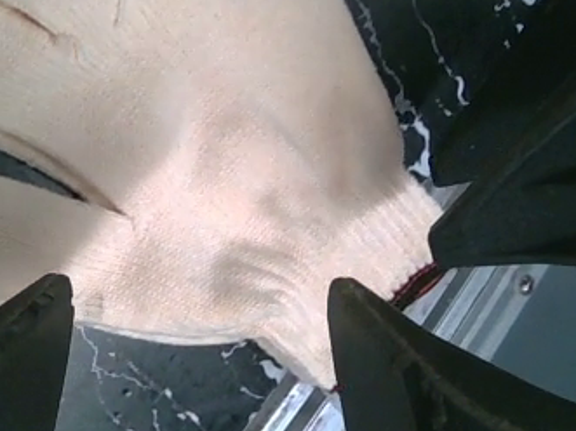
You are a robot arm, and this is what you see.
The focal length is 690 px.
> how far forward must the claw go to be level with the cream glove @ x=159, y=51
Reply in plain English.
The cream glove @ x=159, y=51 lies ahead of the gripper tips, along the gripper axis, by 7.6 cm.
